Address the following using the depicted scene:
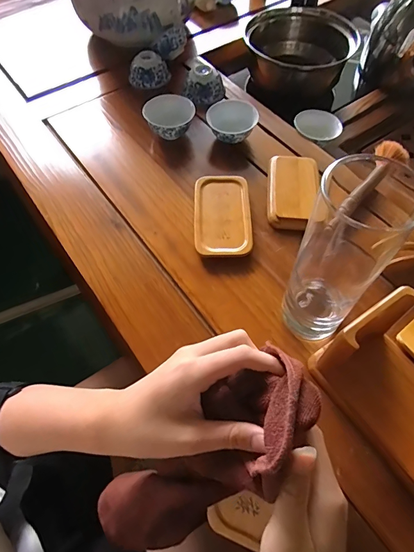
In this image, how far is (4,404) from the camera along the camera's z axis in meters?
0.285

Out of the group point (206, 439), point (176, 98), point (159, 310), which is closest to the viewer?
point (206, 439)

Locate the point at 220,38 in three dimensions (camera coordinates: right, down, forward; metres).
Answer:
(0.023, -0.425, 0.657)

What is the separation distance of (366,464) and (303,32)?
0.593m

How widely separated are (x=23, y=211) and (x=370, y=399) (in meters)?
1.493

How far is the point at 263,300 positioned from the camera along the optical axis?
355 mm

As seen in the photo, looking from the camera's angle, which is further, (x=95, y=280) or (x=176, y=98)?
(x=176, y=98)

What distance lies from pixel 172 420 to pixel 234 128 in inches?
13.78

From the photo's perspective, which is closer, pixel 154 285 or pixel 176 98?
pixel 154 285

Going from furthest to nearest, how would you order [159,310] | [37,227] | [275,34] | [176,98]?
[37,227] → [275,34] → [176,98] → [159,310]

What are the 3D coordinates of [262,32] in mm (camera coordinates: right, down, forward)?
(87, -384, 580)

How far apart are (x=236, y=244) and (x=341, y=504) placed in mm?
235

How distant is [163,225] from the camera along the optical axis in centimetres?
39.9

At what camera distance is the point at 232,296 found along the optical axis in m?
0.357

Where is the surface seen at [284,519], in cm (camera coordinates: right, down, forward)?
(4.4, 13.8, 20.8)

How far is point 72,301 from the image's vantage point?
1.272 metres

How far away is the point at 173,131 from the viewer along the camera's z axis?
449 mm

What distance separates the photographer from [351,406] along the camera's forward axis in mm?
300

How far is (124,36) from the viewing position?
0.554 m

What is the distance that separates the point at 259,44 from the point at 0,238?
1.222 metres

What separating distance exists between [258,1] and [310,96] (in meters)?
0.287

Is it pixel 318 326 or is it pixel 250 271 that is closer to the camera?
pixel 318 326

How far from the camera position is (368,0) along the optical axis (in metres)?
0.750
